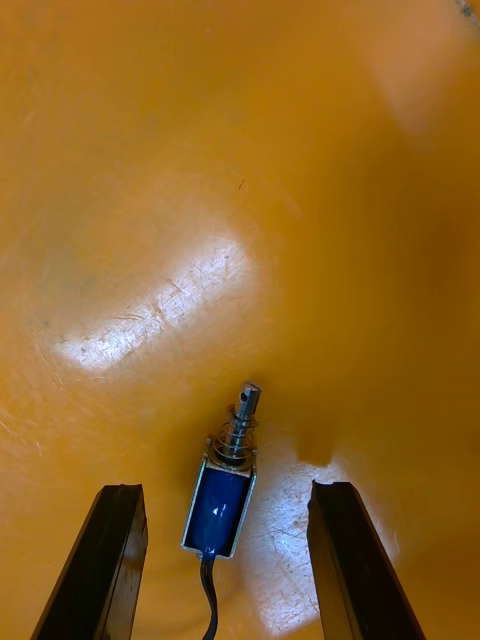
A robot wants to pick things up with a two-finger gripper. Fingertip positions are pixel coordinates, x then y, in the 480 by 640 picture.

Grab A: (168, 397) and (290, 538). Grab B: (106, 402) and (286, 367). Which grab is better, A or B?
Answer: A

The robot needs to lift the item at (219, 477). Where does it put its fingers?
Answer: [[166, 452], [290, 488]]

